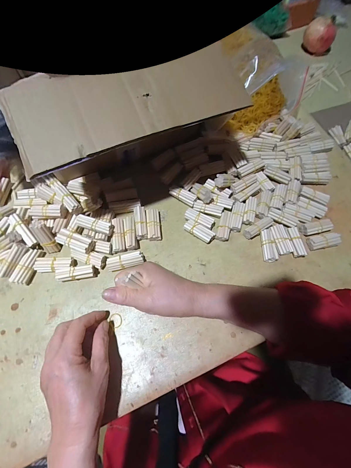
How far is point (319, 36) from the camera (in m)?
0.53
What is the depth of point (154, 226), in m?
0.38
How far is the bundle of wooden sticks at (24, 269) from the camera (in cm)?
35.0
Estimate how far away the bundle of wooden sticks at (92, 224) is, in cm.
36.4
